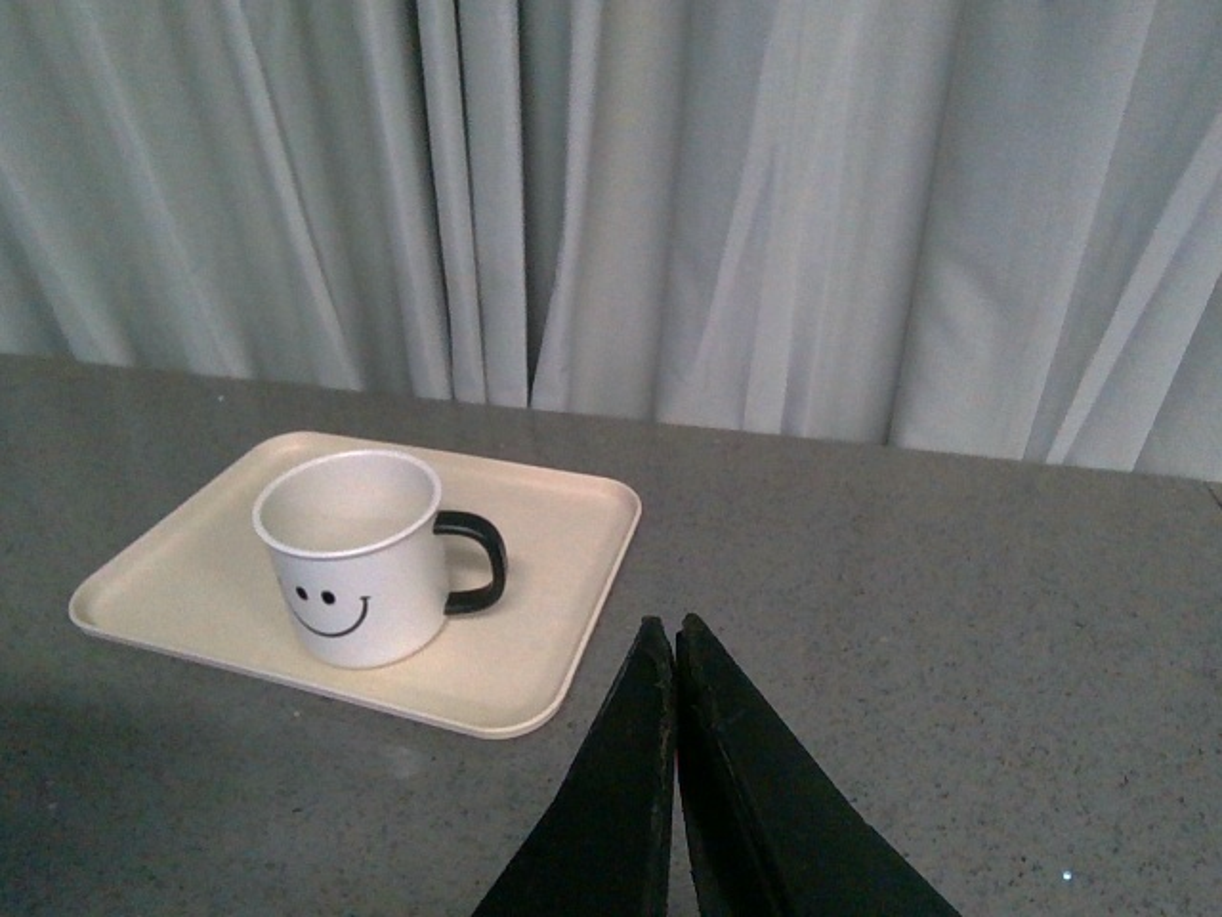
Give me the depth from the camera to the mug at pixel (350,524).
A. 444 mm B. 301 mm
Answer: A. 444 mm
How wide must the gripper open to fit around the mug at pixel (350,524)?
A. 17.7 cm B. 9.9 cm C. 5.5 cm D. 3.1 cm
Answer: B. 9.9 cm
